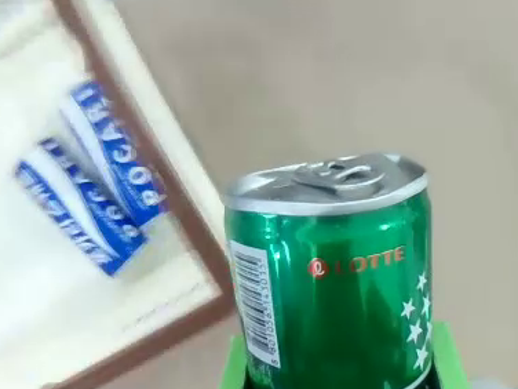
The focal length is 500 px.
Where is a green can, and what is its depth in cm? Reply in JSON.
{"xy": [329, 237], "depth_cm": 9.9}
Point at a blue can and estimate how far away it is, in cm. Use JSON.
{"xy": [97, 224], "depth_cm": 39.0}
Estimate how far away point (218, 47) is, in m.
0.432
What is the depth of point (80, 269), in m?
0.440
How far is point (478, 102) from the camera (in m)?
0.485
